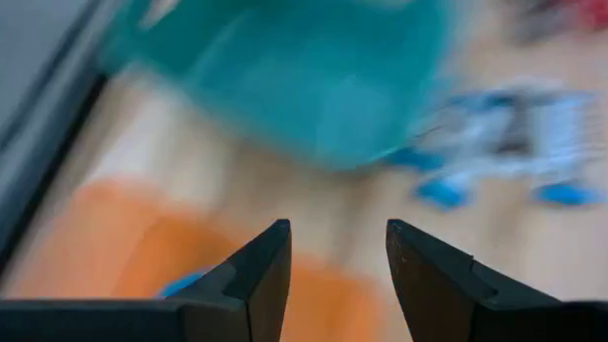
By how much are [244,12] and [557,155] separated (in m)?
0.288

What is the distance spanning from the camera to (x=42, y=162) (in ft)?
0.845

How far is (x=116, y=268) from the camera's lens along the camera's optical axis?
0.235 meters

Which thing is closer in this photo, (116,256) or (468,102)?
(116,256)

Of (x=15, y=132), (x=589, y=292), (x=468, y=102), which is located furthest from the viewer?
(x=15, y=132)

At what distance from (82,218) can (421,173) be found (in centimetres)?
26.4

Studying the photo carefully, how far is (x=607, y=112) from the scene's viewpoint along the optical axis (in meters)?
0.259

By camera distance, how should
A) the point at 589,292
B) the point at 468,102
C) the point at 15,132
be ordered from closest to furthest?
the point at 589,292 → the point at 468,102 → the point at 15,132

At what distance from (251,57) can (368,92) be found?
0.359ft

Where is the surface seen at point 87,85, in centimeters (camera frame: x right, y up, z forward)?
(-19.0, 7.5, 28.6)

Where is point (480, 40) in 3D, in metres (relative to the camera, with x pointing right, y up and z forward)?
(0.161, 0.119, 0.290)

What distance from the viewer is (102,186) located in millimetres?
260

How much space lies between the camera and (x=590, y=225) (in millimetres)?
228

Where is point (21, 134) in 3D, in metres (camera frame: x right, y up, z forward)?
(-0.241, 0.031, 0.277)

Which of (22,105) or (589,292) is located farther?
(22,105)

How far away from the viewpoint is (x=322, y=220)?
24.1 centimetres

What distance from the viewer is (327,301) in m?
0.221

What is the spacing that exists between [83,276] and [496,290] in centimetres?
26.9

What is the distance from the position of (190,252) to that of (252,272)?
0.616 ft

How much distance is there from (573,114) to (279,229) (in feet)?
0.949

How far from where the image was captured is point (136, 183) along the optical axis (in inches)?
10.21

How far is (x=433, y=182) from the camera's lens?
0.778 feet
